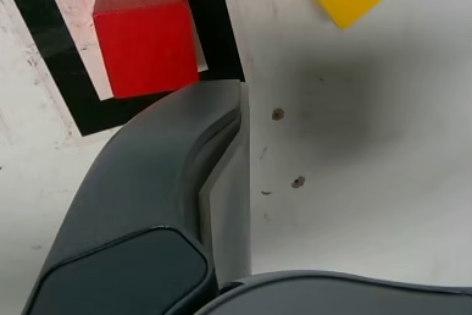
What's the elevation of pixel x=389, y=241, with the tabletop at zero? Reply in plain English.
Relative to the tabletop, the height of pixel x=389, y=241 is 0.0 inches.
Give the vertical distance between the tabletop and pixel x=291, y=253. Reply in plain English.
Relative to the tabletop, the height of pixel x=291, y=253 is 0.0 inches.
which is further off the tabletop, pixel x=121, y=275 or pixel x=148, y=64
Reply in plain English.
Of pixel x=121, y=275 and pixel x=148, y=64, pixel x=121, y=275 is higher.
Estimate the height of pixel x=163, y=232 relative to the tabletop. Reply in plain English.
Relative to the tabletop, the height of pixel x=163, y=232 is 7.3 inches.
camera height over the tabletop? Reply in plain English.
The camera is 9.6 inches above the tabletop.
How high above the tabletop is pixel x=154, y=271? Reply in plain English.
Relative to the tabletop, the height of pixel x=154, y=271 is 7.6 inches.
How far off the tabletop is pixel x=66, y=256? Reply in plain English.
Relative to the tabletop, the height of pixel x=66, y=256 is 7.3 inches.
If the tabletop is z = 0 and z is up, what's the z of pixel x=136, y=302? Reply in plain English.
Pixel x=136, y=302 is 7.8 inches above the tabletop.
